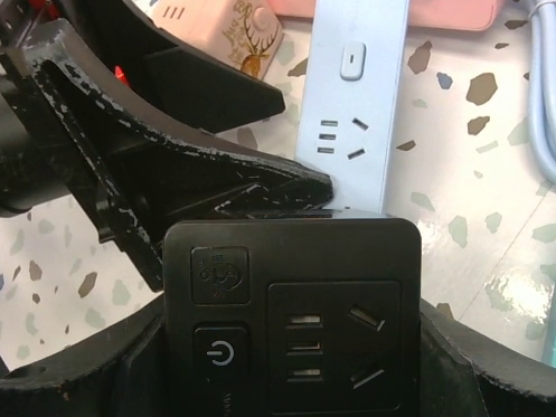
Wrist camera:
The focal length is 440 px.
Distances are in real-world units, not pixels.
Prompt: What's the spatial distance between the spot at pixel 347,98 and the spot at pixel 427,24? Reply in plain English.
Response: Going straight from the spot at pixel 347,98 to the spot at pixel 427,24 covers 7.8 centimetres.

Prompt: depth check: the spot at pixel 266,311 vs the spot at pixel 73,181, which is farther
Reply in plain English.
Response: When the spot at pixel 266,311 and the spot at pixel 73,181 are compared by camera distance, the farther is the spot at pixel 73,181.

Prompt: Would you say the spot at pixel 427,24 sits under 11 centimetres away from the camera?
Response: no

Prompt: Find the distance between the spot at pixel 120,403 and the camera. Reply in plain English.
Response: The spot at pixel 120,403 is at a depth of 7.9 centimetres.

